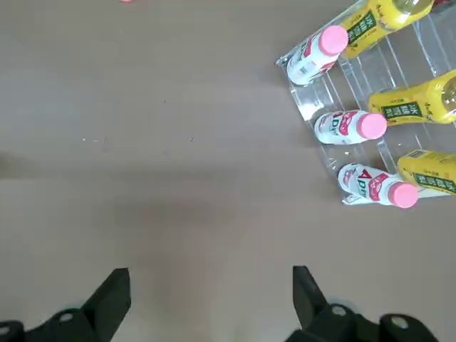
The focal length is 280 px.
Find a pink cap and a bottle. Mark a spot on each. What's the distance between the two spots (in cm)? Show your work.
Pink cap: pixel (333, 43), depth ≈ 39.7 cm
Bottle: pixel (317, 53), depth ≈ 42.5 cm
Difference in the image plane ≈ 1.4 cm
Depth difference = 42.5 − 39.7 = 2.8 cm
Straight-line distance = √(difference in the image plane² + depth difference²) = √(1.4² + 2.8²) = 3.1 cm
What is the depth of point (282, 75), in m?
0.59
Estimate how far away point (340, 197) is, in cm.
62.8
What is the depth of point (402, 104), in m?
0.41
